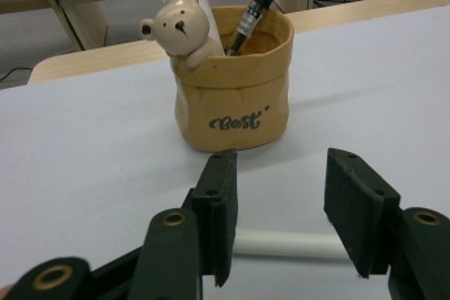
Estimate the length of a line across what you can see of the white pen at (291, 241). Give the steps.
Real size ≈ 1.3 cm
Endpoints: (290, 256), (292, 232)
Size in the image = √((292 - 290)² + (256 - 232)²) = 24 px
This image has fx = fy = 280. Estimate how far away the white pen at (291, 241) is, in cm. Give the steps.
Depth = focal length × real size / size in the image = 280 × 1.3 / 24 = 15.2 cm
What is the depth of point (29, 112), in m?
0.24
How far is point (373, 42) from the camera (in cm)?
30.7
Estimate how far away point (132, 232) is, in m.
0.17
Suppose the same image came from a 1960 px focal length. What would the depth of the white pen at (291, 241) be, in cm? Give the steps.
Depth = focal length × real size / size in the image = 1960 × 1.3 / 24 = 106.2 cm
